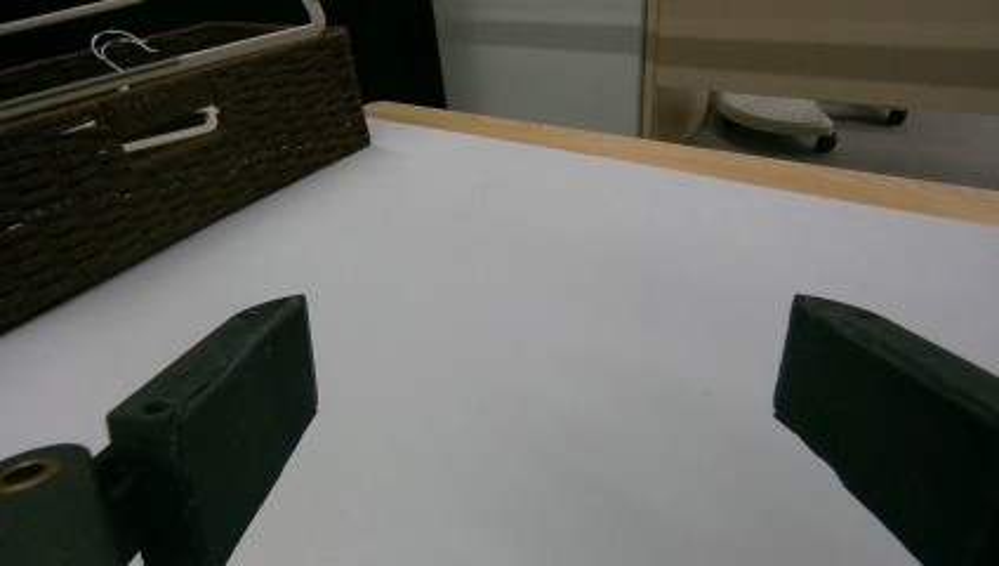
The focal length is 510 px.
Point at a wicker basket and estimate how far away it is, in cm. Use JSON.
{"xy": [102, 203], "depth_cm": 37.9}
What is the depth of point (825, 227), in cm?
34.7
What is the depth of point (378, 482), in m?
0.235
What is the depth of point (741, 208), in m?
0.379
